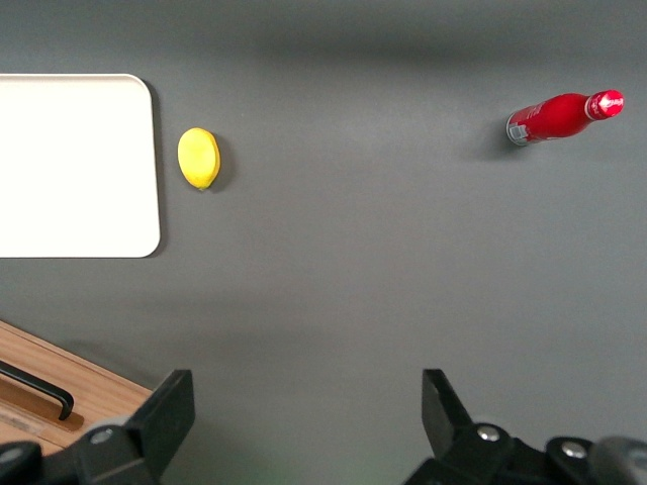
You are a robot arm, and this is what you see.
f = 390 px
Q: Give the depth of the black handle at (7, 369) relative to the camera. Use m. Leave out the unit.
A: 0.493
Q: Does the dimpled yellow lemon surpass 0.1 metres in width? Return a boolean.
A: false
Q: Along the viewing direction, how far away is the dimpled yellow lemon? Use m. Leave out the unit.
A: 0.545
Q: Sanity check: how long is the dimpled yellow lemon really? Use m. Leave out the unit.
A: 0.085
